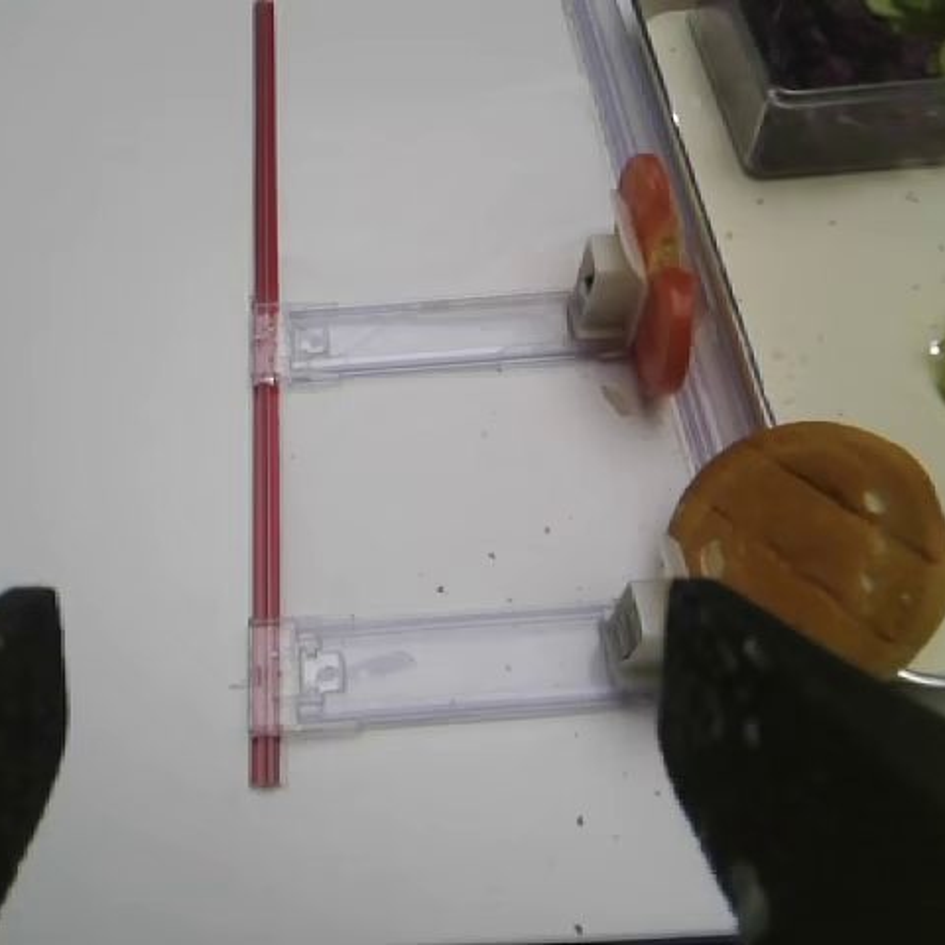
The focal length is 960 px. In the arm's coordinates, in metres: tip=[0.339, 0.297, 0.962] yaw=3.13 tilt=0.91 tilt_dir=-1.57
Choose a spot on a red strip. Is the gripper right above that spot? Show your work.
Red strip: pixel (264, 747)
Spot straight below the gripper: (366, 862)
Offset right in the picture ≈ -0.033 m
Offset up in the picture ≈ 0.035 m
Picture right, in the arm's axes = (cos(yaw), sin(yaw)) = (cos(3.13), sin(3.13)) = (-1.000, 0.012)
Picture up, in the arm's axes = (-sin(yaw), cos(yaw)) = (-0.012, -1.000)
Move = offset right × picture right + offset up × picture up = -0.033 × (-1.000, 0.012) + 0.035 × (-0.012, -1.000) = (0.033, -0.035) m
New position = tip + move = (0.339, 0.297) + (0.033, -0.035) = (0.372, 0.262) m
Distance to move = √(0.033² + (-0.035)²) = 0.048 m
Lined up (within 0.02 m)? 0.048 ≥ 0.02, so no
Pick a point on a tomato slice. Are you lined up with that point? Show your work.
Tomato slice: pixel (662, 335)
Spot straight below the gripper: (366, 862)
Offset right in the picture ≈ 0.106 m
Offset up in the picture ≈ 0.163 m
Picture right, in the arm's axes = (cos(yaw), sin(yaw)) = (cos(3.13), sin(3.13)) = (-1.000, 0.012)
Picture up, in the arm's axes = (-sin(yaw), cos(yaw)) = (-0.012, -1.000)
Move = offset right × picture right + offset up × picture up = 0.106 × (-1.000, 0.012) + 0.163 × (-0.012, -1.000) = (-0.108, -0.162) m
New position = tip + move = (0.339, 0.297) + (-0.108, -0.162) = (0.231, 0.135) m
Distance to move = √((-0.108)² + (-0.162)²) = 0.195 m
Lined up (within 0.02 m)? 0.195 ≥ 0.02, so no
